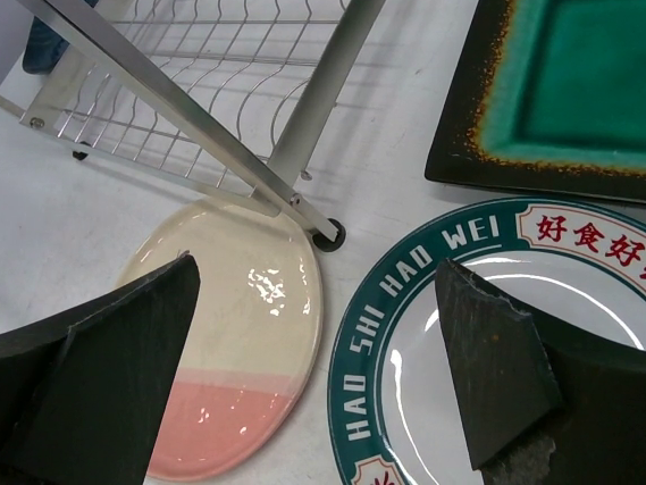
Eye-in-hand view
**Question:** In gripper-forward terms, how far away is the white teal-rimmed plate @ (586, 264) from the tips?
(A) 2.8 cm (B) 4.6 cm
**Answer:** B

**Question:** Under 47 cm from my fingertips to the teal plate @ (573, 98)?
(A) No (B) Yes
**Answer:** B

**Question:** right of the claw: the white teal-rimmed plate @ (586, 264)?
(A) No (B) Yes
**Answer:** B

